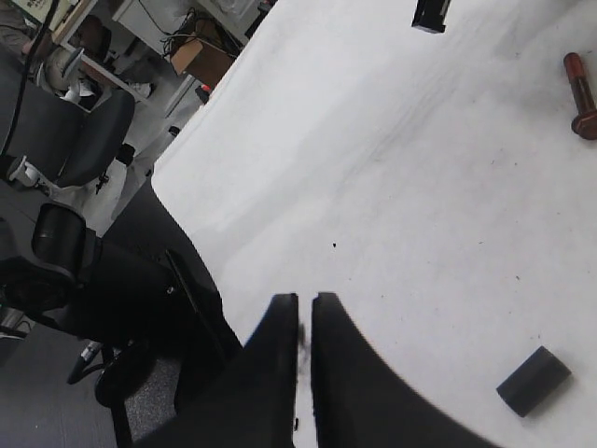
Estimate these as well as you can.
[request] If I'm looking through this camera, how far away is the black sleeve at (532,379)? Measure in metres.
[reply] 0.232
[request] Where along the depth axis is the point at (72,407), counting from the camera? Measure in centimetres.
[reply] 53.4
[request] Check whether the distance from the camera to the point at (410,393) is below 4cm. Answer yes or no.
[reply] no
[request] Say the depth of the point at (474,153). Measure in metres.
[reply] 0.335
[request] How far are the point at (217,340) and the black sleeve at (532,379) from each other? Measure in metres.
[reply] 0.274
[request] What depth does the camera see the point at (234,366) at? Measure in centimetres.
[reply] 8.2
